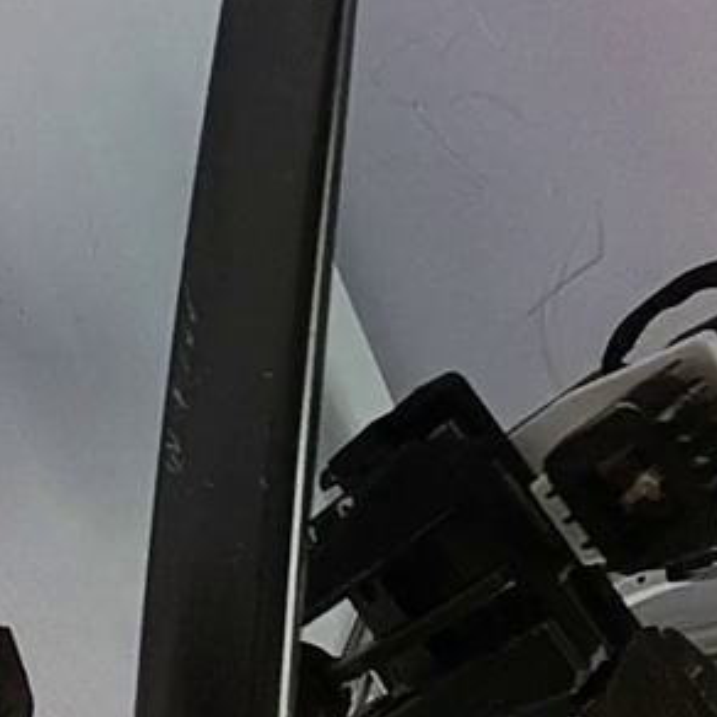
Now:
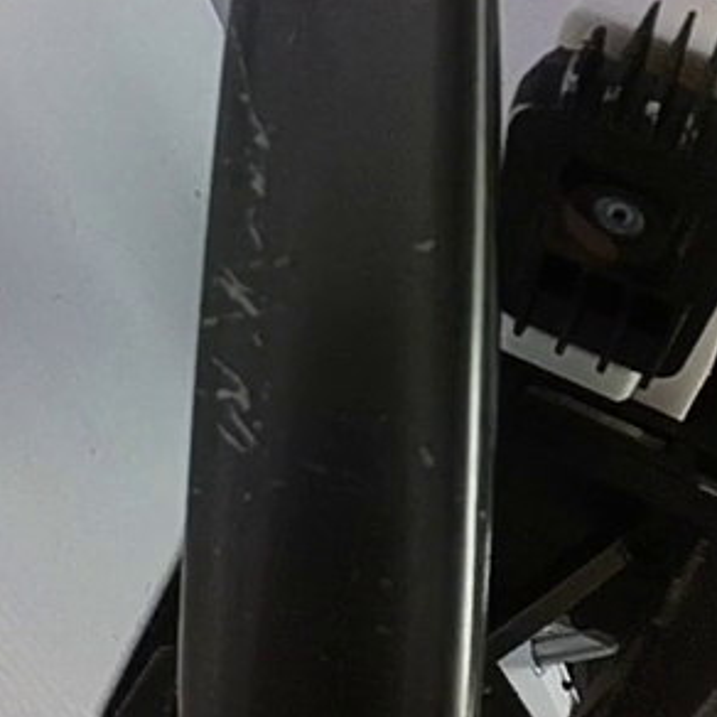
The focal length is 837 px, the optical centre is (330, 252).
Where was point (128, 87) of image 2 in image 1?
[151, 106]
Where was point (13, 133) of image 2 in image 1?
[38, 154]
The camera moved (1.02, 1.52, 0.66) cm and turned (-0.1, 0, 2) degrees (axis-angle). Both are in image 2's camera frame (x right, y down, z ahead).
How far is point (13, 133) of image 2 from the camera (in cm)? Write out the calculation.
In image 1: (38, 154)
Lens distortion: too large to triangulate
Depth ≈ 40.5 cm
